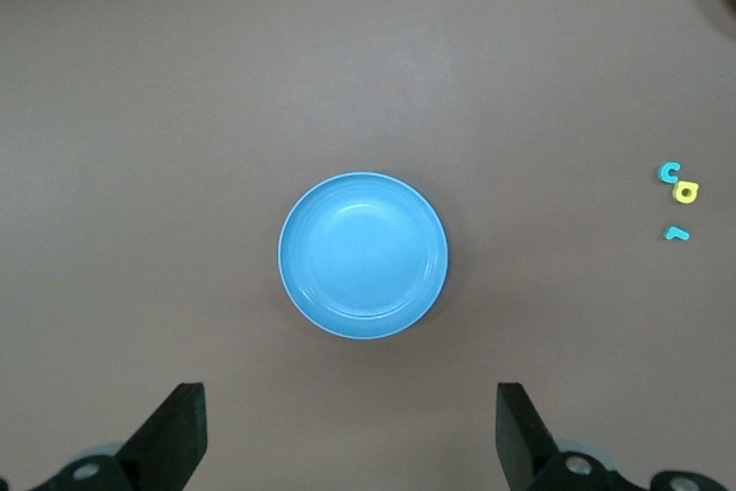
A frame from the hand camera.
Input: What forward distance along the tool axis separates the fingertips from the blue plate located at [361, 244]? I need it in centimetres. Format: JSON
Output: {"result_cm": 42.5}
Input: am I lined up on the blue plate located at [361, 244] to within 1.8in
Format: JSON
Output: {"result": true}
